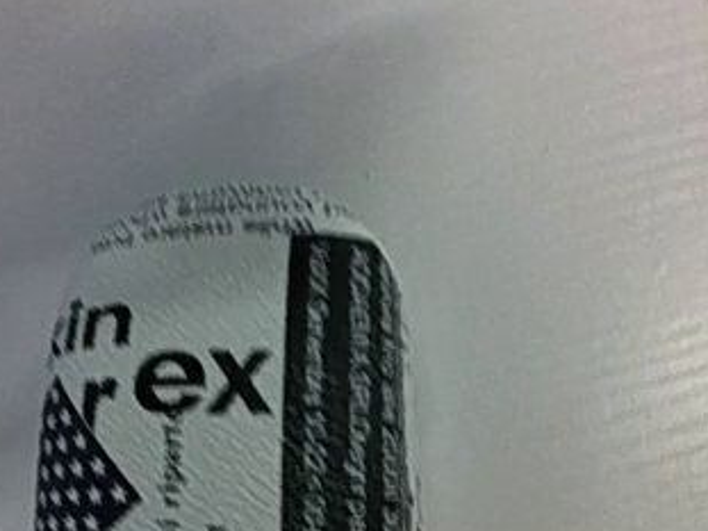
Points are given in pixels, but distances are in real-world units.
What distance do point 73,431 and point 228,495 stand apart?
0.092 ft

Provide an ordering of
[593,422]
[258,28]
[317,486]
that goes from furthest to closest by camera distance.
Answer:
[258,28] > [593,422] > [317,486]

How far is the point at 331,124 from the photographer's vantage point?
0.16 m

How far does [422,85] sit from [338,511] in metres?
0.09

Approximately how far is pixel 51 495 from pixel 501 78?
0.12m

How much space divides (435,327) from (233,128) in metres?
0.07

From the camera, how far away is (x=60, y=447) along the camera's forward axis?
0.11 meters

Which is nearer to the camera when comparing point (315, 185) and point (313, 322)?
point (313, 322)

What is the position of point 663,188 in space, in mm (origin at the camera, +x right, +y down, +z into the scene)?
(58, -15, 138)

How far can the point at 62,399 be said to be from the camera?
0.12m

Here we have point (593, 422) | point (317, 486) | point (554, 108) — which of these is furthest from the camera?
point (554, 108)

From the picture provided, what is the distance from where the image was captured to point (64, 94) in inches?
7.56

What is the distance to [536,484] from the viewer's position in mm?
128

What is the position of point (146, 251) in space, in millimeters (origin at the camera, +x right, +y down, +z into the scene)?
(-34, -2, 123)

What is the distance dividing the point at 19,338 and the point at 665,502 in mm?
143

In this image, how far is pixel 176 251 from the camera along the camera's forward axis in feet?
0.40

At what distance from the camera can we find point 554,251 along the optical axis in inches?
5.51

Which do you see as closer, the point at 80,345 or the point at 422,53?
the point at 80,345

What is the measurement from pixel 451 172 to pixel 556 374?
1.76 inches

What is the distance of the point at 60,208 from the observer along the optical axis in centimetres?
17.9

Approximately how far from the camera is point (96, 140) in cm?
18.3

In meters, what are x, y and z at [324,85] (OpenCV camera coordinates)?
(-0.006, -0.039, 0.167)
